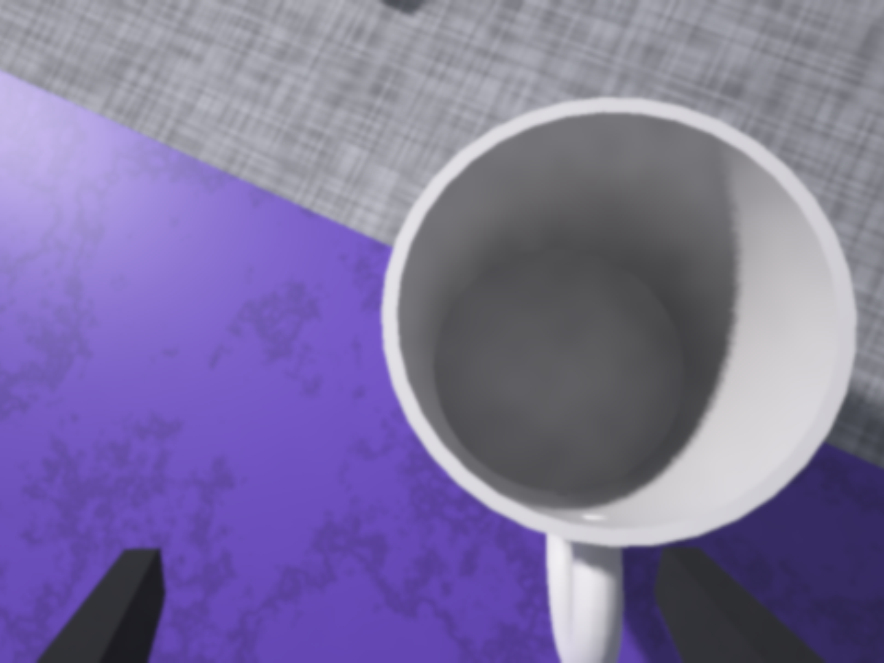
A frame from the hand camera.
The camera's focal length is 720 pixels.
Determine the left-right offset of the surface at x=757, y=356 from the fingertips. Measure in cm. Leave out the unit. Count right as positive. +8.5
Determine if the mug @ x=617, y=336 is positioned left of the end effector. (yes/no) no
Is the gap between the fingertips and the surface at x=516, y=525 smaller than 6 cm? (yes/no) no
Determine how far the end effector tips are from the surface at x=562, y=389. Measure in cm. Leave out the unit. 13.7
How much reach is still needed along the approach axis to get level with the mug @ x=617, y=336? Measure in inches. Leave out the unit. 5.0
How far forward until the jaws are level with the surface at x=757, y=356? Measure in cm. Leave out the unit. 6.0
